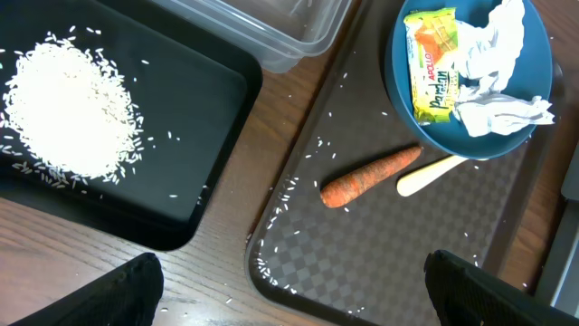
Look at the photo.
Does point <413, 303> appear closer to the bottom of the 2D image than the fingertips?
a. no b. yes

b

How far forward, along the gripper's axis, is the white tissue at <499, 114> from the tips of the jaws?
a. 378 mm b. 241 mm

b

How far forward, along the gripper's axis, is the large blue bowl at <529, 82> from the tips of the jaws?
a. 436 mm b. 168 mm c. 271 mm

c

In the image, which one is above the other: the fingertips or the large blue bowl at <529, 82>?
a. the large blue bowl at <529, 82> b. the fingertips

a

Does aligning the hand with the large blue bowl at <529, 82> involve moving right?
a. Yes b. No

a

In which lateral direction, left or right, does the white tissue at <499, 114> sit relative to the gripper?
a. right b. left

a

